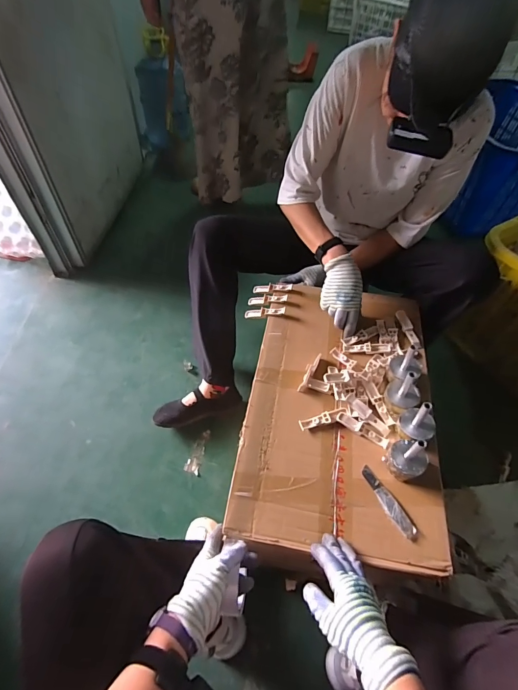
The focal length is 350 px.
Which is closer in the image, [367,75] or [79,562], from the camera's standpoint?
[79,562]

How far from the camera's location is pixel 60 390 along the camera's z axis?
104.2 centimetres

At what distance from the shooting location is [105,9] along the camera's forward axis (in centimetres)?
127.2

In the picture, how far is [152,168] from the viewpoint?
76.93 inches

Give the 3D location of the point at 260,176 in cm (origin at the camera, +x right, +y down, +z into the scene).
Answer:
(0.9, -74.7, 156.9)

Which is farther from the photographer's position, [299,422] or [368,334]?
[368,334]

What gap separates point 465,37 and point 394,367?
526 millimetres

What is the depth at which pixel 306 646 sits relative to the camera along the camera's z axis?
28.04 inches

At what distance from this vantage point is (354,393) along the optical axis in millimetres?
690

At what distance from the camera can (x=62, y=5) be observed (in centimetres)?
105.0

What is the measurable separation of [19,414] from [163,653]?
33.55 inches

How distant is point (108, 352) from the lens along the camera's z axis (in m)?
1.15

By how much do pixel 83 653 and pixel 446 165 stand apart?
3.493 feet

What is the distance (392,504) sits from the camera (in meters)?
0.58

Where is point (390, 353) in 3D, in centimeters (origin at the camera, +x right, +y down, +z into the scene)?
(28.5, 1.8, 76.3)

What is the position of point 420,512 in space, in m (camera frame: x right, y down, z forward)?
(0.265, 0.276, 0.575)

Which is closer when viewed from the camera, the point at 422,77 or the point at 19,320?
the point at 422,77

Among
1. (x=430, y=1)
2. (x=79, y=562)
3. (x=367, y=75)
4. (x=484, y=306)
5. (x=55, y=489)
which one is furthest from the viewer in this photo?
(x=484, y=306)

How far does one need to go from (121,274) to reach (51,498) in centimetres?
83.9

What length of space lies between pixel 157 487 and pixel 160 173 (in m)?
1.72

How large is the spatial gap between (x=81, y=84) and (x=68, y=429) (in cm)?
112.8

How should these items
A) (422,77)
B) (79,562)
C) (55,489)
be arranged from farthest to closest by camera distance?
(55,489), (422,77), (79,562)

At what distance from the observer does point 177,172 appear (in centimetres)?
195.6
